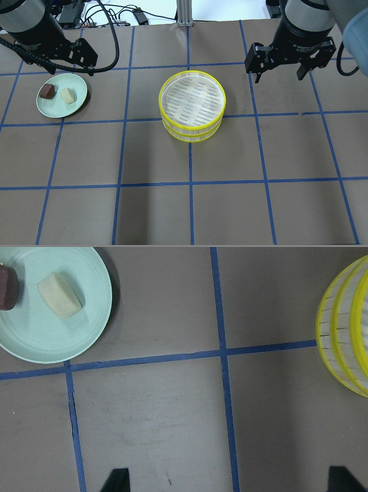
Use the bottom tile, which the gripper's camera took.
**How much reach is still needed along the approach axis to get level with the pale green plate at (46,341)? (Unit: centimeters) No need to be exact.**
34 centimeters.

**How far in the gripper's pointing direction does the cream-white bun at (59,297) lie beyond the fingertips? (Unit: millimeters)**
307 millimeters.

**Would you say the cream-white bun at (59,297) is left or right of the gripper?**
Left.

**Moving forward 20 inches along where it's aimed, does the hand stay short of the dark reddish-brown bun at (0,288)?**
No.

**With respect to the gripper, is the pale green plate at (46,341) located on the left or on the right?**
Left.

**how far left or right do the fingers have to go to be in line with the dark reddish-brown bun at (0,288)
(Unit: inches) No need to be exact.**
12 inches left.

